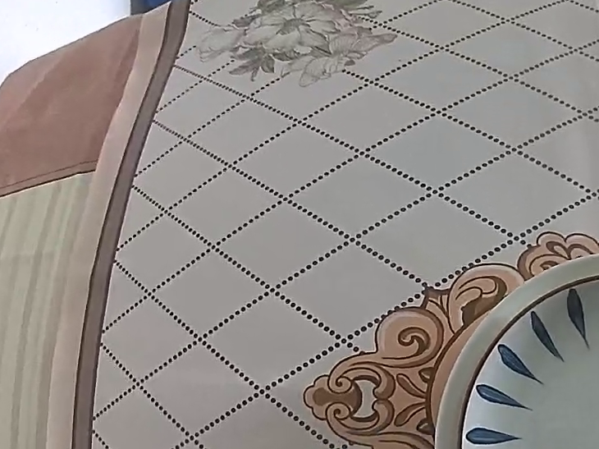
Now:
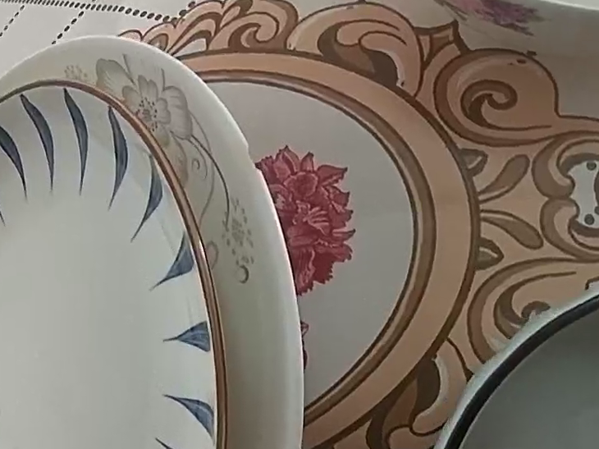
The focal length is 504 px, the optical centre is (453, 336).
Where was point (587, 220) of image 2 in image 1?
out of view
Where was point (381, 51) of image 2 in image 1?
out of view
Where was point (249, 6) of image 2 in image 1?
out of view
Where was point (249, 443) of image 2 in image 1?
out of view
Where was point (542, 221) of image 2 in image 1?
out of view
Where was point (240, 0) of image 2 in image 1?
out of view
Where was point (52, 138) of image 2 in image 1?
out of view
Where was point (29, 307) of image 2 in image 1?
out of view
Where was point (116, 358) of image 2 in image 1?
out of view
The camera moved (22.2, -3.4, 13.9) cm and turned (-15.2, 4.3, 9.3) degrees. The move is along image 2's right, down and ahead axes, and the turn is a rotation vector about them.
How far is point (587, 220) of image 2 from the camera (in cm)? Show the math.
Same point in image 1: out of view, so can't triangulate
Estimated depth ~ 16.0 cm
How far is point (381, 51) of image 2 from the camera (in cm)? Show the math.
Same point in image 1: out of view, so can't triangulate
Estimated depth ~ 15.5 cm
